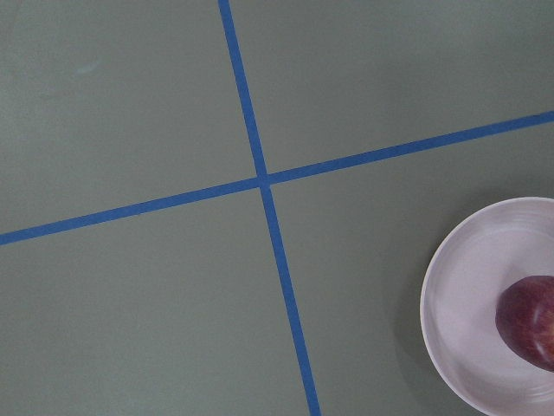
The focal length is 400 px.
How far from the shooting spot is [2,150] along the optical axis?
1.272 feet

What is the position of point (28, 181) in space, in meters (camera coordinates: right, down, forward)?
(-0.240, -0.027, 0.387)

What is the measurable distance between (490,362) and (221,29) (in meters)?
0.404

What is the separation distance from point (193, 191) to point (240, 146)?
0.062m

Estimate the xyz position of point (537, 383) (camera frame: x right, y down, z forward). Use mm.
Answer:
(241, 160, 368)

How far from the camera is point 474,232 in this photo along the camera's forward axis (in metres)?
0.370

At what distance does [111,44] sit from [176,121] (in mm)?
99

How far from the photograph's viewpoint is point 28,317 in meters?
0.384

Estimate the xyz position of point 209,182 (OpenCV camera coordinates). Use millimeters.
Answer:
(-64, -26, 385)

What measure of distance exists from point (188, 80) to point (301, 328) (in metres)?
0.261

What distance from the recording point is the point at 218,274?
0.384m

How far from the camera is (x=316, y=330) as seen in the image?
382mm

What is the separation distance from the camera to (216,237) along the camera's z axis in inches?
15.13

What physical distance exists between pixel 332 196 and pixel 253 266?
0.101 meters

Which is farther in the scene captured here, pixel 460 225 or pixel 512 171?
pixel 512 171

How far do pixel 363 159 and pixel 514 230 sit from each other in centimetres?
15.4

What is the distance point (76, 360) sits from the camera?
1.257 ft

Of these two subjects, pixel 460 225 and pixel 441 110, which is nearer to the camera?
pixel 460 225

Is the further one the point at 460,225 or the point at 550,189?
the point at 550,189

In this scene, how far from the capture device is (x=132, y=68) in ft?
1.273

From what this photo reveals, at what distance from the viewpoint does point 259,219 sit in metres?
0.385
